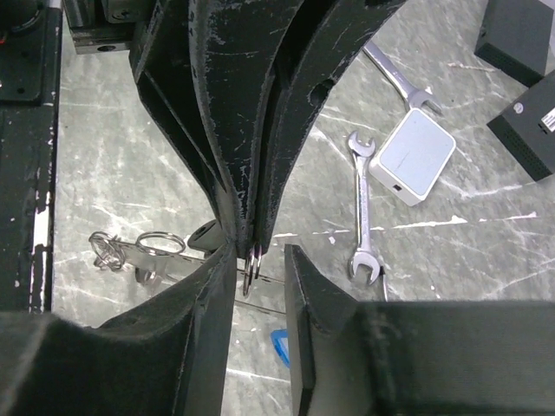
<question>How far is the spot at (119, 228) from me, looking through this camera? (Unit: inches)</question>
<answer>13.1 inches</answer>
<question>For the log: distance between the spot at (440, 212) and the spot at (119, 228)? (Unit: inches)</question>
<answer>13.6 inches</answer>
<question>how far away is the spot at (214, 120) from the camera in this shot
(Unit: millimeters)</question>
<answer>95 millimeters</answer>
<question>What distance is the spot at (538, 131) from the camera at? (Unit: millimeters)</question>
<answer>492 millimeters</answer>
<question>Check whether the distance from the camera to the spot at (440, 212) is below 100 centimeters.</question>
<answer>Yes</answer>
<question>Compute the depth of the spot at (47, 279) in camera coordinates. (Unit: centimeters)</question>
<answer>30.4 centimeters</answer>
